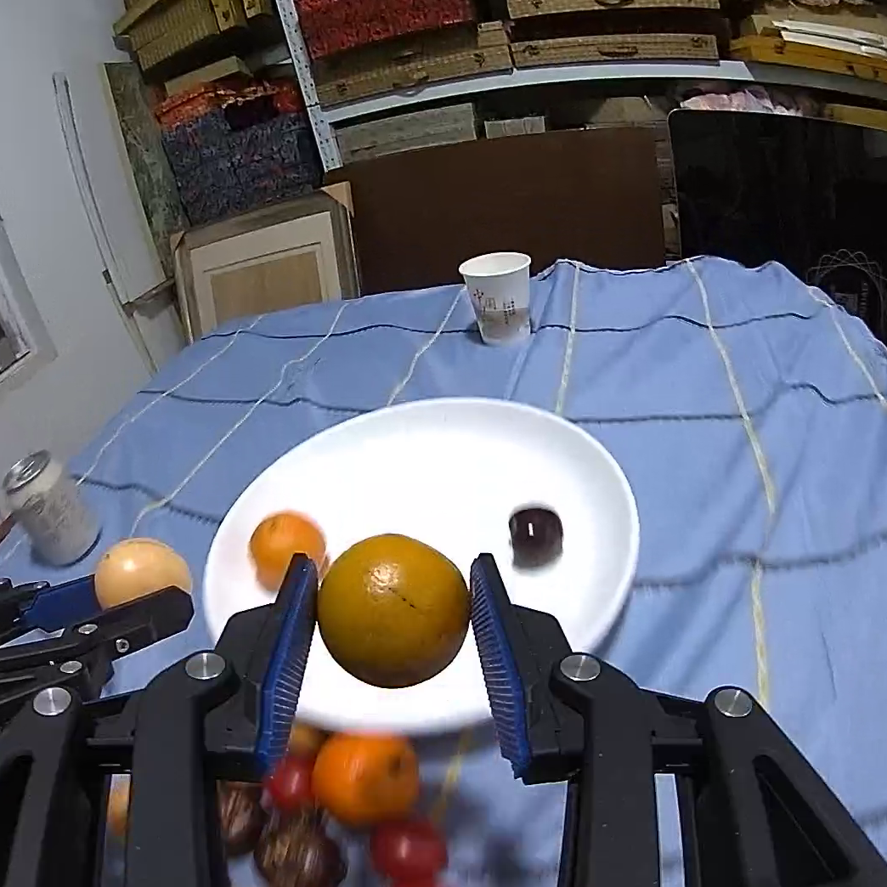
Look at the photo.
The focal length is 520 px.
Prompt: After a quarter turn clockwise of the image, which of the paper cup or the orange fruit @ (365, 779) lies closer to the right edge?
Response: The paper cup

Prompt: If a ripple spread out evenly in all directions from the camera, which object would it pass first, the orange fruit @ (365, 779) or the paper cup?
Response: The orange fruit

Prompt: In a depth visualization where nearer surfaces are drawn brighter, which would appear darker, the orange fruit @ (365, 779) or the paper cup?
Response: The paper cup

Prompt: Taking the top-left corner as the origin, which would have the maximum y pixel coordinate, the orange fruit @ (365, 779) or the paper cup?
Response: The orange fruit

